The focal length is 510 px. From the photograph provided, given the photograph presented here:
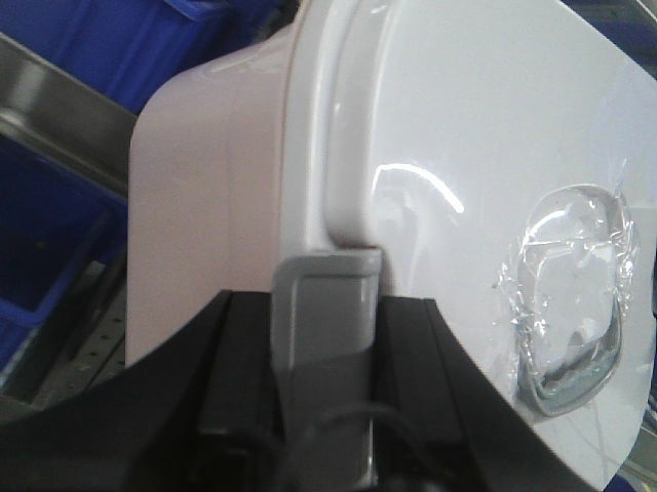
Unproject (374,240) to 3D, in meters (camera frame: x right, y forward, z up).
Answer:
(0.013, 0.118, -0.004)

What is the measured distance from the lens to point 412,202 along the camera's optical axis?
13.4 centimetres

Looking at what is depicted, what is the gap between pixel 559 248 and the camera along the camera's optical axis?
19.8 centimetres

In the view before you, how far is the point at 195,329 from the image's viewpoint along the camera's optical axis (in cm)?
9.4

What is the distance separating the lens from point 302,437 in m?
0.10

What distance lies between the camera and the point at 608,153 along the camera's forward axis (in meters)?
0.21

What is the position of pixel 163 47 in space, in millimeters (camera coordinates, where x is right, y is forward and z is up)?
(-162, 541, 187)

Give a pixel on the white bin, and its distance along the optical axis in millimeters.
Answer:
(452, 134), 147 millimeters

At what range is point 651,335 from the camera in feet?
0.91

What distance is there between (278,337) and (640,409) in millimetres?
279

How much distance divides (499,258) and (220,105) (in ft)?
0.34

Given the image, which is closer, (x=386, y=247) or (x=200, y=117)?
(x=386, y=247)

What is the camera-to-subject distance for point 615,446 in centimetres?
26.1

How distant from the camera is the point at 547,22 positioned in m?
0.17

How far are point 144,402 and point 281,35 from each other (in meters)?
0.11

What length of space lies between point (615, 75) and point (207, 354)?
0.20 metres

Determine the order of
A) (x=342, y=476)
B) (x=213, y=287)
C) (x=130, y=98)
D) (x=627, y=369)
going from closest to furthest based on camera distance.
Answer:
1. (x=342, y=476)
2. (x=213, y=287)
3. (x=627, y=369)
4. (x=130, y=98)

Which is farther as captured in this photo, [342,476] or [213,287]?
[213,287]
